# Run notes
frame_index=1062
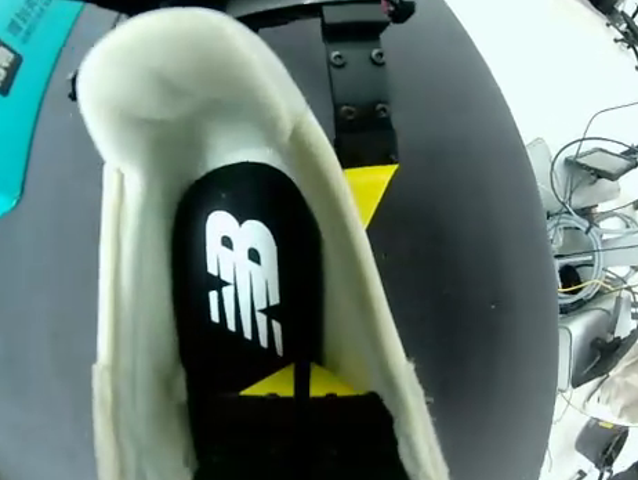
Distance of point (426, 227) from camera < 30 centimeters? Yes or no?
yes

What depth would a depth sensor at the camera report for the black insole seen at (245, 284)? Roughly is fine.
~11 centimeters

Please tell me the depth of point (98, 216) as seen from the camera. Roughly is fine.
~15 centimeters

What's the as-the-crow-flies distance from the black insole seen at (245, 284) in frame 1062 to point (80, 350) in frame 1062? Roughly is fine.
~15 centimeters

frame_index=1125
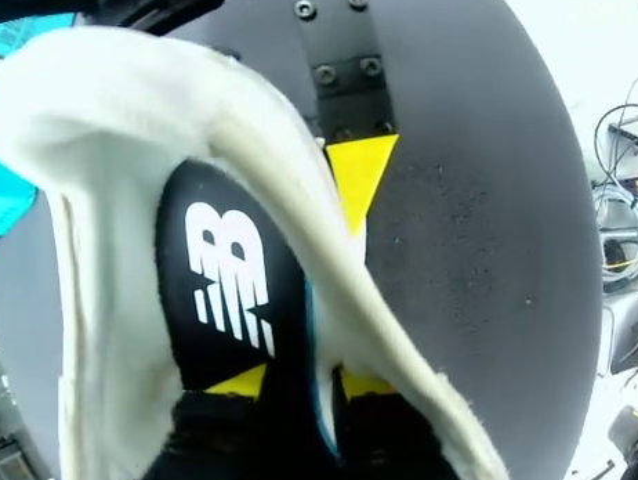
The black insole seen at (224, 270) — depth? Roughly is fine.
~10 centimeters

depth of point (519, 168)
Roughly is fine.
~12 centimeters

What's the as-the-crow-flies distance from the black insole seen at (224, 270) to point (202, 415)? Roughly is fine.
~5 centimeters

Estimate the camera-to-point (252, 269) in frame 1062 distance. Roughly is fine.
~11 centimeters

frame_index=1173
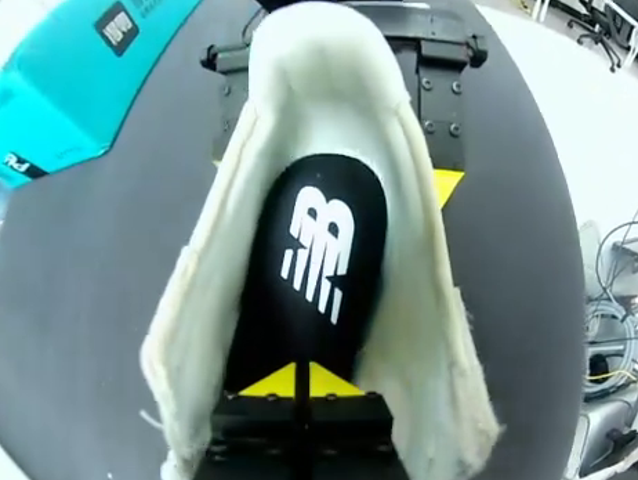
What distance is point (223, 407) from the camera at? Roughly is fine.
~7 centimeters

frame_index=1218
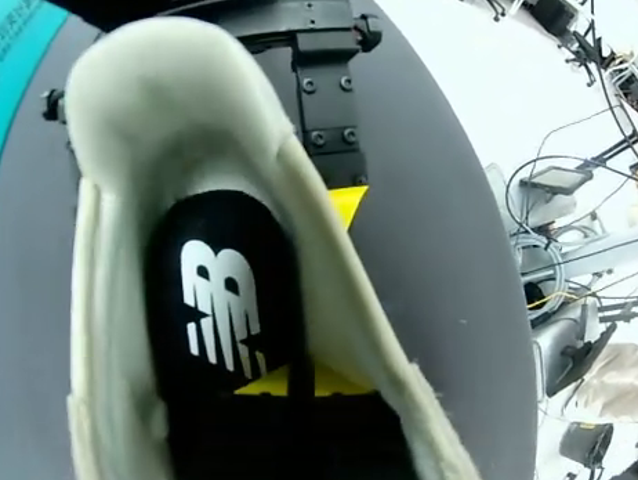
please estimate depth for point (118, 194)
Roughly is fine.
~7 centimeters

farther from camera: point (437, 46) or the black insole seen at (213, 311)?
point (437, 46)

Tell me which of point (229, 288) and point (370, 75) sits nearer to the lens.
point (229, 288)

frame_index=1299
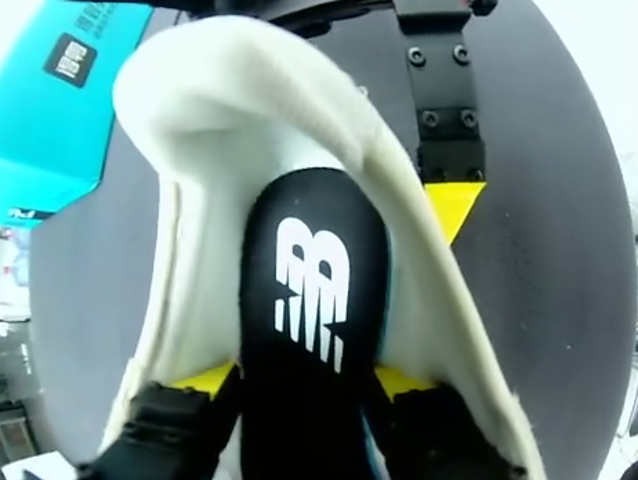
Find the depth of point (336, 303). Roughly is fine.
~10 centimeters

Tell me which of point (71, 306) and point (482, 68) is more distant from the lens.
point (71, 306)

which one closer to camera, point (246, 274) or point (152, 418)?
point (152, 418)

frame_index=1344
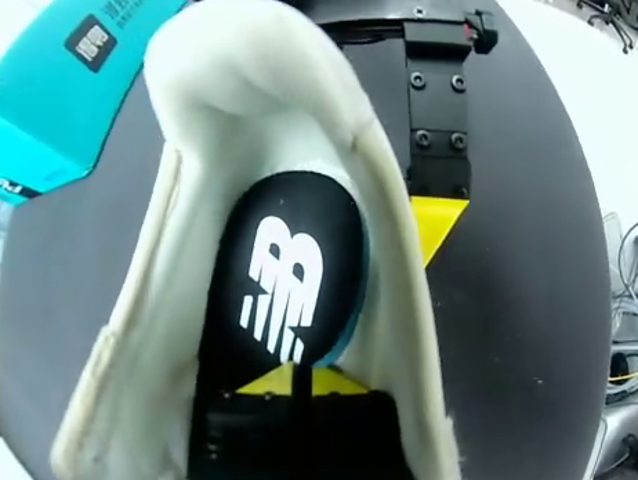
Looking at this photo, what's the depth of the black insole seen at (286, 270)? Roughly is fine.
~10 centimeters

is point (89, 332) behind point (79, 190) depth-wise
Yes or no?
no

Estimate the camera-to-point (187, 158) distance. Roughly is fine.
~7 centimeters

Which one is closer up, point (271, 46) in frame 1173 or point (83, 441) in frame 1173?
point (271, 46) in frame 1173

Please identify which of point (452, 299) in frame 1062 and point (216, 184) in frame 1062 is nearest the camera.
point (216, 184) in frame 1062

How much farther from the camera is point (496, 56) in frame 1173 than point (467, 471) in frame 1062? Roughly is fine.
8 centimeters

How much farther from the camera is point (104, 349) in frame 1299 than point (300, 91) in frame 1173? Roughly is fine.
10 centimeters

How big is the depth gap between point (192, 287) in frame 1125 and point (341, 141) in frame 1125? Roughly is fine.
~2 centimeters

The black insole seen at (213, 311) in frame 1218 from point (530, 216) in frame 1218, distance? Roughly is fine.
~92 centimeters

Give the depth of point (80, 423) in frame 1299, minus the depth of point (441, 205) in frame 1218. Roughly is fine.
4 centimeters

